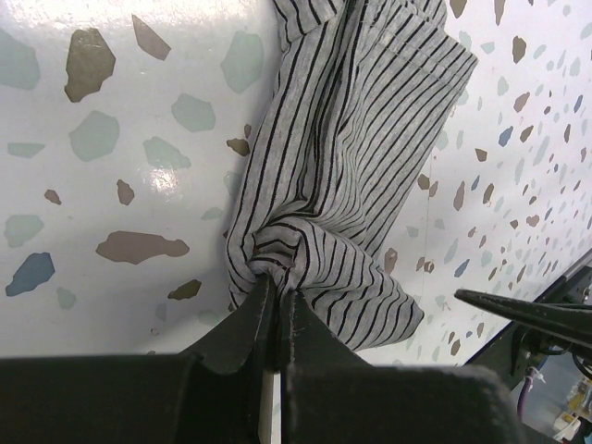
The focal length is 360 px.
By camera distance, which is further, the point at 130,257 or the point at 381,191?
the point at 381,191

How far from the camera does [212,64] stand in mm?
122

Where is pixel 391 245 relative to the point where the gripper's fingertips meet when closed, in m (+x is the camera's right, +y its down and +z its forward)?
(0.062, -0.012, 0.068)

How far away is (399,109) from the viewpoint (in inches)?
6.45

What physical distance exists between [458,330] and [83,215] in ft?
1.004

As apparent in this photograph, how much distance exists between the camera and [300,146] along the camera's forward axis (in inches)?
5.53

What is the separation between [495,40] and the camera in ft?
0.698

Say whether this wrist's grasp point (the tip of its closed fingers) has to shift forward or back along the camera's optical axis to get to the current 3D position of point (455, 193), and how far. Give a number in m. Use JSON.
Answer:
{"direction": "forward", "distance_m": 0.093}

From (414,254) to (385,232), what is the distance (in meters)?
0.056

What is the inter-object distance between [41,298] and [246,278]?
0.223 ft

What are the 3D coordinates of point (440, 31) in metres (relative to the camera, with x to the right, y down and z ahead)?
(0.061, -0.085, 0.157)

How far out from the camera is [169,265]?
0.448ft

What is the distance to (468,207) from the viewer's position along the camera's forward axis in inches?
10.14

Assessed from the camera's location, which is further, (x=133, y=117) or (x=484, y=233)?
(x=484, y=233)

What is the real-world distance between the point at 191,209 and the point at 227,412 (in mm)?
95

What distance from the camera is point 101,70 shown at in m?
0.104

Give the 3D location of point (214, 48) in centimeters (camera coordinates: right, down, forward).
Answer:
(-3.0, -5.9, 12.1)

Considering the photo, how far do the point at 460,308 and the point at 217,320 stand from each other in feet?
0.742

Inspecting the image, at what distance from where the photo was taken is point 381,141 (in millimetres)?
166

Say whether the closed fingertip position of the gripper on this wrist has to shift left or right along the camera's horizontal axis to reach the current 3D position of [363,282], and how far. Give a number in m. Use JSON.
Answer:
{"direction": "right", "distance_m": 0.034}

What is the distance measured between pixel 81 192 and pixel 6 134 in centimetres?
2.4

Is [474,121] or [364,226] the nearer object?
[364,226]

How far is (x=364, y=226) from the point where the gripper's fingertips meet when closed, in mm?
54

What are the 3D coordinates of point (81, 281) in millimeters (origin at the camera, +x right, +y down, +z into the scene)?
(-74, 19, 120)

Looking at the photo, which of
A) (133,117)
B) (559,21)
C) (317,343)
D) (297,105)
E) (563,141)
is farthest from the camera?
(563,141)

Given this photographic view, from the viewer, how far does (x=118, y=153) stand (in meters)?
0.114

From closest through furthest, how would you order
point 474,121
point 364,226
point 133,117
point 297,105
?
point 133,117 → point 297,105 → point 364,226 → point 474,121
